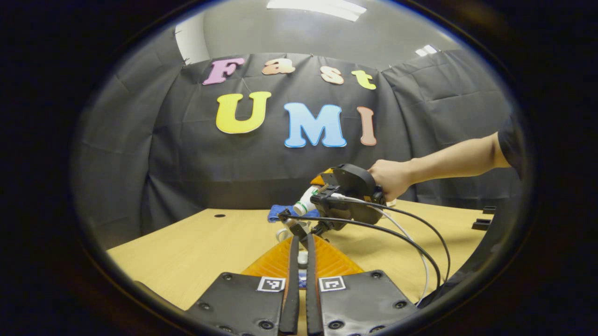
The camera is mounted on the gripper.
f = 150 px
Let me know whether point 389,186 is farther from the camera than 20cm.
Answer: yes
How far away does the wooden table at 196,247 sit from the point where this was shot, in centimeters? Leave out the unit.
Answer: 28.6
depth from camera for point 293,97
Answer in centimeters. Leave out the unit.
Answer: 86.3
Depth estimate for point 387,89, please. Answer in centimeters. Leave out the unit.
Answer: 95.1
